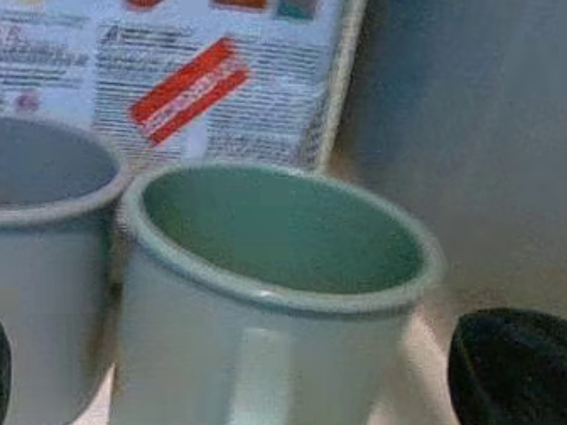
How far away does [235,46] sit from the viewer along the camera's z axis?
0.236 meters

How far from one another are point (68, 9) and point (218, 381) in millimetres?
133

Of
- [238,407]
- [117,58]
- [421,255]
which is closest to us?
[238,407]

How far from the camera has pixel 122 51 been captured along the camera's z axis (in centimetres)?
22.6

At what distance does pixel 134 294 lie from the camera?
0.165m

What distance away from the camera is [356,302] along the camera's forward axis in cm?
15.3

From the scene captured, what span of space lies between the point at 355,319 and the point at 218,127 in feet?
0.374

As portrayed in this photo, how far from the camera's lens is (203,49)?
0.765 ft

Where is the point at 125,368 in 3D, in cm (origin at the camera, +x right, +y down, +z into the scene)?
(-4.2, 4.2, 17.6)

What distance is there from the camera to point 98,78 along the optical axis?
0.227 metres

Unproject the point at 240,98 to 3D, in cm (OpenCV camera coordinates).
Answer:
(-1.6, -3.9, 24.4)

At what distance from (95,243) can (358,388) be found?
77mm

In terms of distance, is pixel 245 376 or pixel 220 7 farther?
pixel 220 7

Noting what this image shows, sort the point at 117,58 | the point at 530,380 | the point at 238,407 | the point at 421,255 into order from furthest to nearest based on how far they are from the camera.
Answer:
the point at 117,58
the point at 421,255
the point at 238,407
the point at 530,380

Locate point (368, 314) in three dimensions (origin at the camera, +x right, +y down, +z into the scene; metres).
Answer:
(0.019, 0.023, 0.154)

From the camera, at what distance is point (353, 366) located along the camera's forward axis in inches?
6.32

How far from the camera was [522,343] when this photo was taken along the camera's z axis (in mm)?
89

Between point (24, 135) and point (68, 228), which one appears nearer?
point (68, 228)

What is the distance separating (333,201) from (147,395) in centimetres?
7.9

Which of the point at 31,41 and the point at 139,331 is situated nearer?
the point at 139,331

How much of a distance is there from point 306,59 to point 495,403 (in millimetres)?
173

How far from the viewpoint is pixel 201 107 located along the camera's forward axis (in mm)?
241
